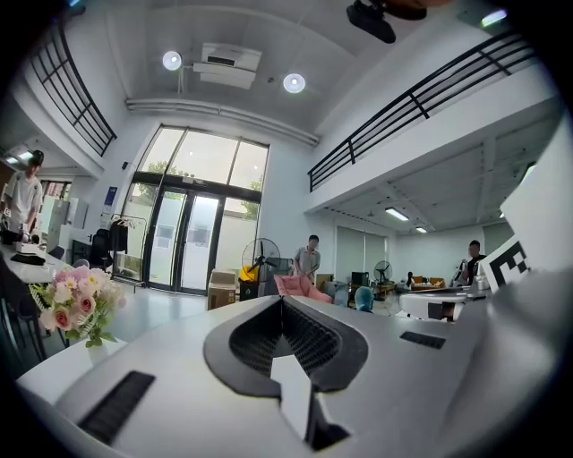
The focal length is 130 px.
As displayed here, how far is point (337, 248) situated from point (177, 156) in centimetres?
533.1

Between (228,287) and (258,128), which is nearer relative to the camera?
(228,287)

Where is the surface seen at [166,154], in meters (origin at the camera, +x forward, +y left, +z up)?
(2.680, 3.150, 2.015)

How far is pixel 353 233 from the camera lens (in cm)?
441.0

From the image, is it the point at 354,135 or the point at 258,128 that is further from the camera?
the point at 258,128

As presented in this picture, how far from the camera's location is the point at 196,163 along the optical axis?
3015 mm

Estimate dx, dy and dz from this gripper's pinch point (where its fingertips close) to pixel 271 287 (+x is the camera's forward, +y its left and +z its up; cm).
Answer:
(258.9, 26.6, -118.4)

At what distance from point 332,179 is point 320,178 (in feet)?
3.144

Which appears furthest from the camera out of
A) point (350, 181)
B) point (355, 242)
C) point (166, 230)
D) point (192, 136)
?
point (355, 242)

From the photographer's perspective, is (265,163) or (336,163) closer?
(336,163)

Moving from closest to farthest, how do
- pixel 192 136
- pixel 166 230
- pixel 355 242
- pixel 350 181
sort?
pixel 350 181 → pixel 166 230 → pixel 192 136 → pixel 355 242

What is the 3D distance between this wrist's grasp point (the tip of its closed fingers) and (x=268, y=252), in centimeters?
281.8

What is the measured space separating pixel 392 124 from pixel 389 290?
592.1 centimetres

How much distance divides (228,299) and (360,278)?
3.887 meters

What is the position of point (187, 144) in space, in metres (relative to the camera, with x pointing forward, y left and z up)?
(2.959, 2.713, 2.384)

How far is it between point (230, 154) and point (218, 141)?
0.584 m

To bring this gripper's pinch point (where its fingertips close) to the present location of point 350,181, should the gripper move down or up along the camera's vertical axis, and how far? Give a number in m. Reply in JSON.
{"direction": "up", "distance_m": 0.916}

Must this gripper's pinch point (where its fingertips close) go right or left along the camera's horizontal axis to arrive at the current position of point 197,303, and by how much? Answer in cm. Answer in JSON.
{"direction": "left", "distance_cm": 174.7}

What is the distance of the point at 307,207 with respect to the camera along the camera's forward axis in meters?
3.559

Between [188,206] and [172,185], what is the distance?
2.273ft

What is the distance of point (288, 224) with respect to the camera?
11.485 feet

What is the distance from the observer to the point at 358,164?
6.763 feet

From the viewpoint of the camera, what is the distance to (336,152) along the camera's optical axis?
301.3 centimetres

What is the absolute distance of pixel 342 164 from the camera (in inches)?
111.18

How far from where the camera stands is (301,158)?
4034 millimetres

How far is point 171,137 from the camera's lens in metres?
2.763

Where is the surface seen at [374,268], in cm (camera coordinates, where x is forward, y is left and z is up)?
(427.6, -329.4, -145.8)
